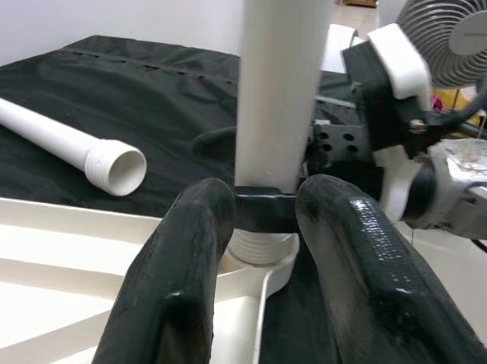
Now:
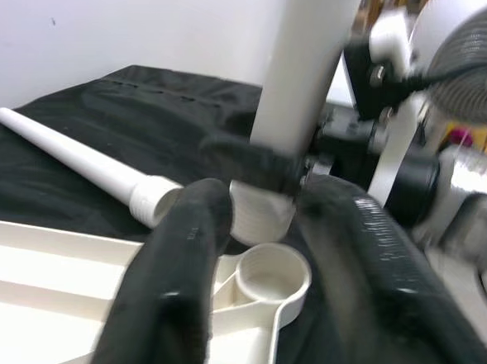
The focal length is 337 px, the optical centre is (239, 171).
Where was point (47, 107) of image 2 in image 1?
[1, 79]
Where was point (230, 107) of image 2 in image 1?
[195, 74]
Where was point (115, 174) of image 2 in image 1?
[69, 140]
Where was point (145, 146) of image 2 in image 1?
[105, 114]
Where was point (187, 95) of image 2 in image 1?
[150, 63]
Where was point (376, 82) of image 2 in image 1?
moved
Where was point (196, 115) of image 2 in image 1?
[159, 82]
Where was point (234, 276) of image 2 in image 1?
hidden
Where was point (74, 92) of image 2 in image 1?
[31, 63]
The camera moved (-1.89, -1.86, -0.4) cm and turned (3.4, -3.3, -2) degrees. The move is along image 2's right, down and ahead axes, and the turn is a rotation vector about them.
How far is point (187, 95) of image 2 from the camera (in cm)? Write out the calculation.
Match in image 1: (150, 63)
Lens distortion: small
Without the rotation = (150, 63) rotated by (-3.4, 3.3, 2) degrees = (175, 83)
Shift in x = 175 - 187 = -12 px
Pixels from centre = 175 - 239 = -64 px
Depth = (focal length × move right - pixels from centre × move ahead) / shift = (337 × (-1.89) - (-64) × (-0.4)) / (-12) = (-636.93 - 25.6) / (-12) = -662.53 / (-12) = 55.2 cm
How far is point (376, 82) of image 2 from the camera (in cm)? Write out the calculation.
Match in image 1: it moved, so can't triangulate
Depth by eye ≈ 15.4 cm
